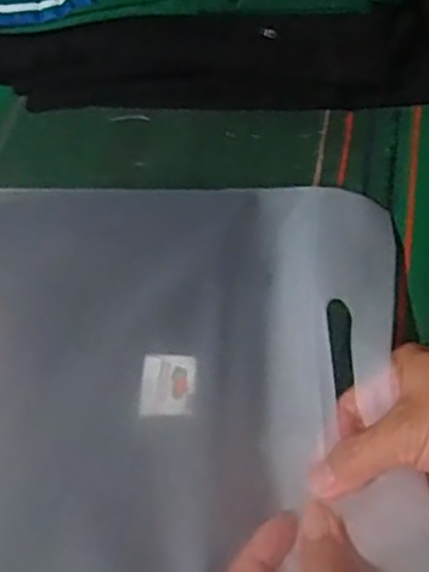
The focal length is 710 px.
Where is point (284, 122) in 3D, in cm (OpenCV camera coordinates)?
(4.9, -11.4, 47.8)

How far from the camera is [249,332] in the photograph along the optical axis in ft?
1.301

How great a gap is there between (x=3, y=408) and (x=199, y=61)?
0.236 meters

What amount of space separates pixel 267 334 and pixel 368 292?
0.062 meters

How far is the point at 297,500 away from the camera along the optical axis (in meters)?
0.364

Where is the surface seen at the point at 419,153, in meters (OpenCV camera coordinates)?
(0.138, -0.088, 0.462)

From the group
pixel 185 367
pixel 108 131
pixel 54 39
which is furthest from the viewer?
pixel 108 131

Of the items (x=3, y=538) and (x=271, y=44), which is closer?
(x=3, y=538)

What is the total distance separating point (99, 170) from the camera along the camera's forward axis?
18.60 inches

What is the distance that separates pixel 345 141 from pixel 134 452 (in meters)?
0.237

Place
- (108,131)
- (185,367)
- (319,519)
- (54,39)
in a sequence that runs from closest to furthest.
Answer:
(319,519), (185,367), (54,39), (108,131)

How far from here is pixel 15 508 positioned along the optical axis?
0.376 metres

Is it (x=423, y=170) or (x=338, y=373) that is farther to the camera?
(x=423, y=170)

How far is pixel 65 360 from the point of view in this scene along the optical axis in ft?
1.312

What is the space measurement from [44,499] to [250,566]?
0.105 metres

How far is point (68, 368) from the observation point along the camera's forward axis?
398mm

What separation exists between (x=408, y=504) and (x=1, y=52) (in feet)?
1.153

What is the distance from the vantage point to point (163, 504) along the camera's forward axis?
370mm

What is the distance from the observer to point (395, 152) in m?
0.465

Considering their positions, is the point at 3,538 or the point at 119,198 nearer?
the point at 3,538

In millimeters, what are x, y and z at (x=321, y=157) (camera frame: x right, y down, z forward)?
(71, -86, 462)

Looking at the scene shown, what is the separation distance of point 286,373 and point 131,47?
22.4 centimetres

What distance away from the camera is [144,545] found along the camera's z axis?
36.4 cm
